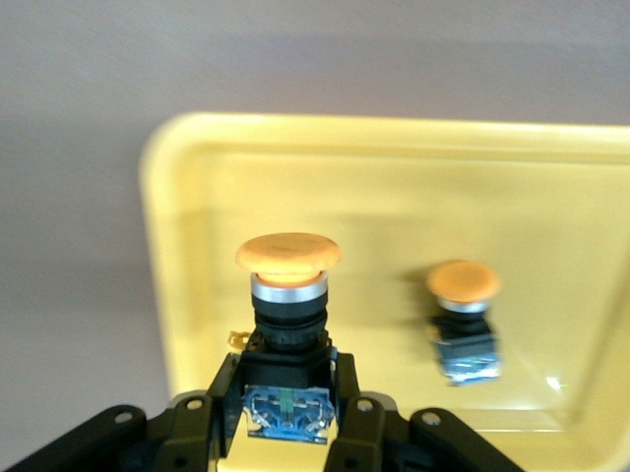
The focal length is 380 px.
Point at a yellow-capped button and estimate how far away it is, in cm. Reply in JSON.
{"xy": [285, 260], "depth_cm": 13.7}
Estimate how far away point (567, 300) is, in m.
0.260
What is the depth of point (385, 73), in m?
0.206
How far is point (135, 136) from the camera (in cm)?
21.8
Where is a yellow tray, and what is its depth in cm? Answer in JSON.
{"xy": [528, 201], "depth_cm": 23.3}
